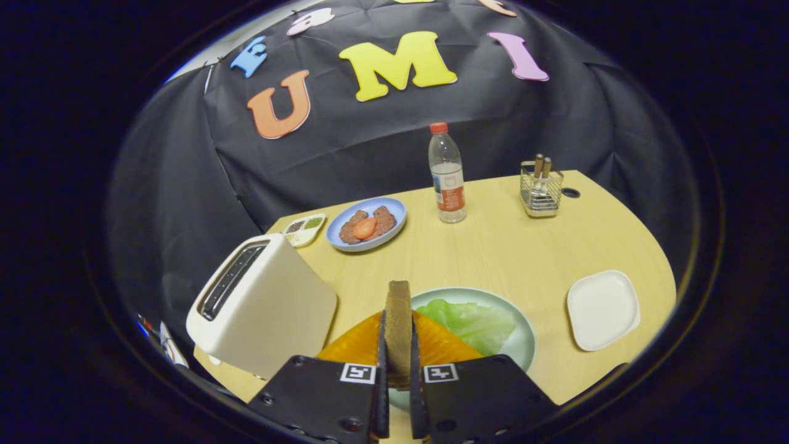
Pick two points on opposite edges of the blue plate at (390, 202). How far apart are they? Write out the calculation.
Actual size ≈ 20.9 cm
Opposite edges: (327, 239), (405, 210)
Apparent size = √((405 − 327)² + (239 − 210)²) = 83 px
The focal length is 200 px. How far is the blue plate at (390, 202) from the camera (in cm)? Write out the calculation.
Depth = focal length × actual size ÷ apparent size = 200 × 20.9 ÷ 83 = 50.4 cm
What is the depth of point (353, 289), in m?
0.328
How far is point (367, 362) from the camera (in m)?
0.071
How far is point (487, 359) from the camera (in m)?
0.061
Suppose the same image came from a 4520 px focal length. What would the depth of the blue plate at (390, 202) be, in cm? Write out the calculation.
Depth = focal length × actual size ÷ apparent size = 4520 × 20.9 ÷ 83 = 1138.2 cm
